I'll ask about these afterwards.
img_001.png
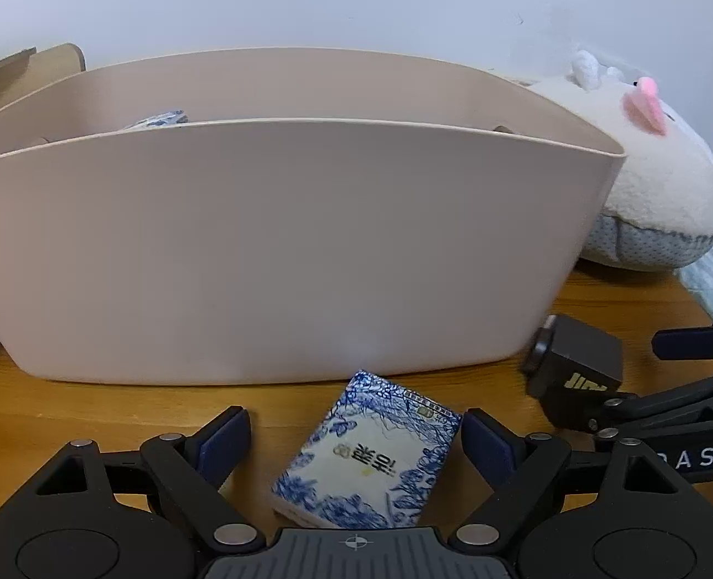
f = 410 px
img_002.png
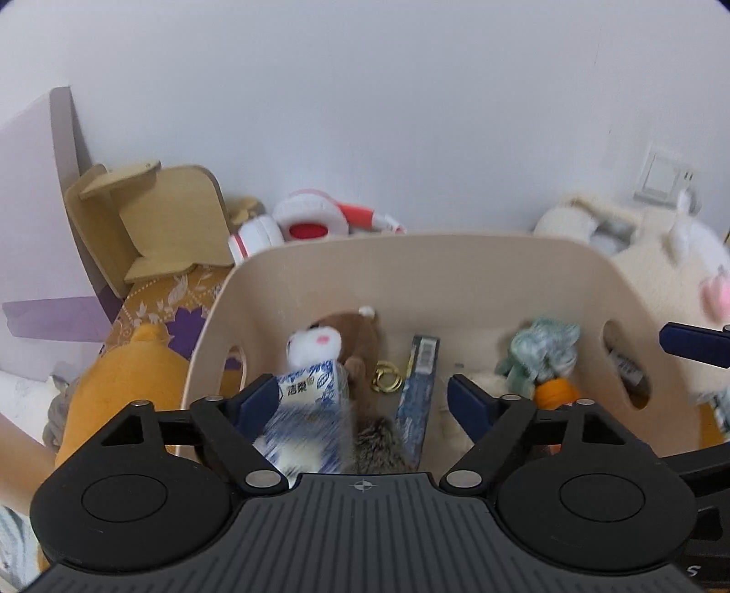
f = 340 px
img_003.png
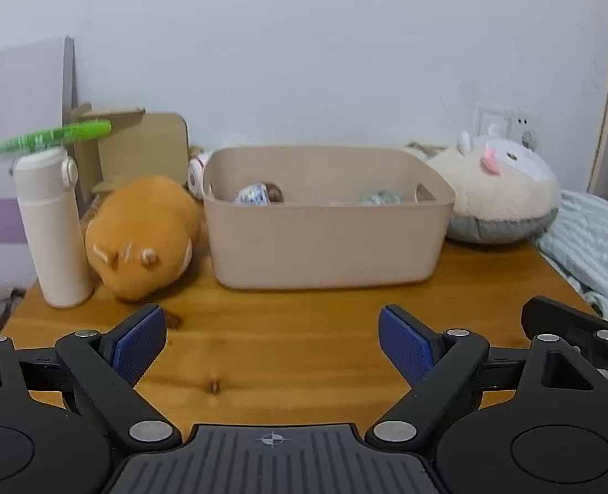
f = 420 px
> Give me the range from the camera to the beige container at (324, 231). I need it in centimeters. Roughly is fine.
From the viewpoint of this photo, the beige container at (324, 231) is 43 cm away.
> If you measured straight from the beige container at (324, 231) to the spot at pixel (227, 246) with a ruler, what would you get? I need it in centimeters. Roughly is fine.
The distance of the beige container at (324, 231) from the spot at pixel (227, 246) is about 10 cm.
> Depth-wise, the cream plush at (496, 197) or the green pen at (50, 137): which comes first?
Of the cream plush at (496, 197) and the green pen at (50, 137), nearest the camera position is the green pen.
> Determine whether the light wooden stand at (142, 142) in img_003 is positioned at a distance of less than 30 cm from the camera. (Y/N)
N
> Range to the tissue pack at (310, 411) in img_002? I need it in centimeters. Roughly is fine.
The camera sees the tissue pack at (310, 411) in img_002 at a depth of 18 cm.
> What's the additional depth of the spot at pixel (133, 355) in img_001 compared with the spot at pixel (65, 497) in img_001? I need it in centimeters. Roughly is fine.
Taking the spot at pixel (65, 497) in img_001 as the reference, the spot at pixel (133, 355) in img_001 is farther away by 8 cm.
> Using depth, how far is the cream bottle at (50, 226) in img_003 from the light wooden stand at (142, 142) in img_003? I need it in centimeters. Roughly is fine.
From the cream bottle at (50, 226) in img_003 to the light wooden stand at (142, 142) in img_003 it is 34 cm.
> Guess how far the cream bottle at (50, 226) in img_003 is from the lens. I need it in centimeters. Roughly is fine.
The distance between the camera and the cream bottle at (50, 226) in img_003 comes out to 36 cm.
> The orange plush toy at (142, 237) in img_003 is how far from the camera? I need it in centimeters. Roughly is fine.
The distance between the camera and the orange plush toy at (142, 237) in img_003 comes out to 40 cm.
